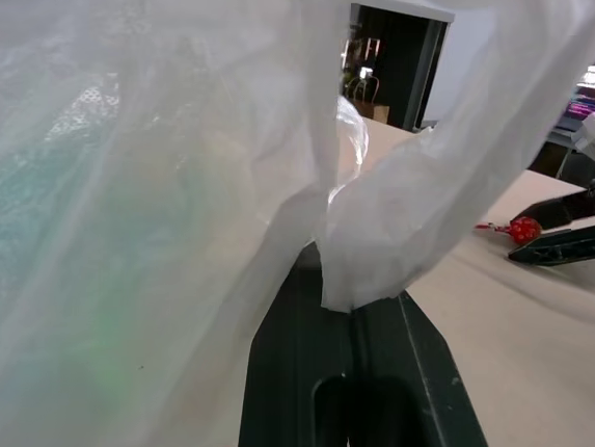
Let me know the depth of point 594,320. 27.9 centimeters
Tell which is farther away: point 524,225 or point 447,247. point 524,225
How far into the scene is point 544,253, counting from the camera? 33.1 centimeters
From this vantage point, how far off is point 585,313? 28.5 centimeters
How much distance separates the camera from point 350,252? 6.7 centimeters
